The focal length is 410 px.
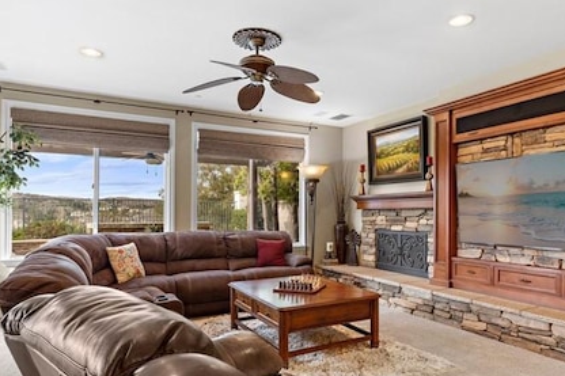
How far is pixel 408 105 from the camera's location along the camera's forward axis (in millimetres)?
5507

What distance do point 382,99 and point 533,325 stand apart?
10.5ft

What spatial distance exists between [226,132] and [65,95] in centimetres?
197

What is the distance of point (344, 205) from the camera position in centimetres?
660

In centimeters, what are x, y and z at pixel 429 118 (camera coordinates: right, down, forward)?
(190, -88, 522)

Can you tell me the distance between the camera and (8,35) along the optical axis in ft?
12.0

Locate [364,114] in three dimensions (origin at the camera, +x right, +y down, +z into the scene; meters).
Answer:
(1.23, -1.07, 6.07)

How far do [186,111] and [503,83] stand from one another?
12.8 feet

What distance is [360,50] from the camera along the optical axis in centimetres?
376

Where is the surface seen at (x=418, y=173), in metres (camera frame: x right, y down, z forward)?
(1.79, -0.19, 5.25)

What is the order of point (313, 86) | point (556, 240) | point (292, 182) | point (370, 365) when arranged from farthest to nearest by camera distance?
point (292, 182) > point (313, 86) > point (556, 240) > point (370, 365)

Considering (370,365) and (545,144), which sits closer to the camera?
(370,365)

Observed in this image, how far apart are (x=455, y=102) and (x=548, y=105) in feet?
3.22

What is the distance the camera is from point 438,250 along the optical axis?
4.58 m

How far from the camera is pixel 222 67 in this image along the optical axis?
427 centimetres

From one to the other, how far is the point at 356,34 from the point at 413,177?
250cm

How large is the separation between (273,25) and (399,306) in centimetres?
331

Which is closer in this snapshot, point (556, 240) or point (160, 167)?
point (556, 240)

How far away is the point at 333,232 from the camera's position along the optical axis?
666 centimetres

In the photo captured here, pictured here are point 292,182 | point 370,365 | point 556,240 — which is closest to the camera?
point 370,365

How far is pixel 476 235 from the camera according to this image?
4.19 meters

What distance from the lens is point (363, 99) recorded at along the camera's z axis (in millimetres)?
5312

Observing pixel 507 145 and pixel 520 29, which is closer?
pixel 520 29
